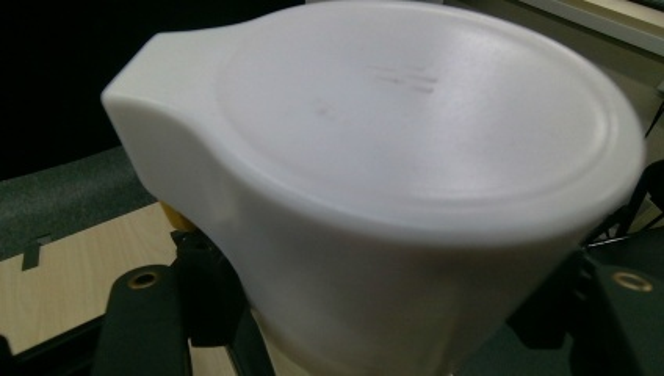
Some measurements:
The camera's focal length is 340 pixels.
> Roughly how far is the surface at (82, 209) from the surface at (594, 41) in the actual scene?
1942 millimetres.
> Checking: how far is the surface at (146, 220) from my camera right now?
509 millimetres.
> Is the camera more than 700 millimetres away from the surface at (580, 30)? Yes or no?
Yes.
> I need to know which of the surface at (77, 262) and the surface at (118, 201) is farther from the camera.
The surface at (118, 201).
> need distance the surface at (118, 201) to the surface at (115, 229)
1009 millimetres.
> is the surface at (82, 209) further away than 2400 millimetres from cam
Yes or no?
No.
